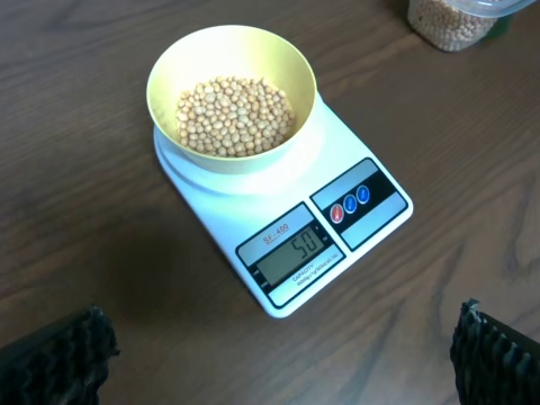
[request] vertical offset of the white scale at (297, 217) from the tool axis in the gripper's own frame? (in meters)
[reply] down: 0.064
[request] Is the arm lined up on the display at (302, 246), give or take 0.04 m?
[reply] no
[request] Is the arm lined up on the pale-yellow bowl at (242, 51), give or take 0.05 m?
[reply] no
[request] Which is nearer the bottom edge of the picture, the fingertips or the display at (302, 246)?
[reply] the fingertips
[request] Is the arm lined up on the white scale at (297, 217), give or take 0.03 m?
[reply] no
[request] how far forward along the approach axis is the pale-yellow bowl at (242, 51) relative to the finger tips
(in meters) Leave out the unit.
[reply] 0.246
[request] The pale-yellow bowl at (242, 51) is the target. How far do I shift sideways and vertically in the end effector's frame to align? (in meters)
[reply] left: 0.035 and up: 0.053
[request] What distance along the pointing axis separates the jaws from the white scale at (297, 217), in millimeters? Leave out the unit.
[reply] 181
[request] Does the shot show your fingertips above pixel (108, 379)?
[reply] yes
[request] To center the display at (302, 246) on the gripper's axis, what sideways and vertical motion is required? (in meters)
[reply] right: 0.012 and down: 0.081
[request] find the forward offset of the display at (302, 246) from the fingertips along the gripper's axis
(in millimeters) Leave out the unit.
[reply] 166
